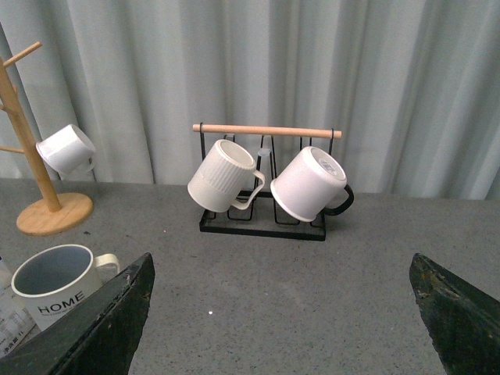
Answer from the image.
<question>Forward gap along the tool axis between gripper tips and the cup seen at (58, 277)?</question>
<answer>0.203 m</answer>
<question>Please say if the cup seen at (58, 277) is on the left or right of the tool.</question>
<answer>Left</answer>
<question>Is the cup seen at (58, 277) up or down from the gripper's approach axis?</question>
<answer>Down</answer>
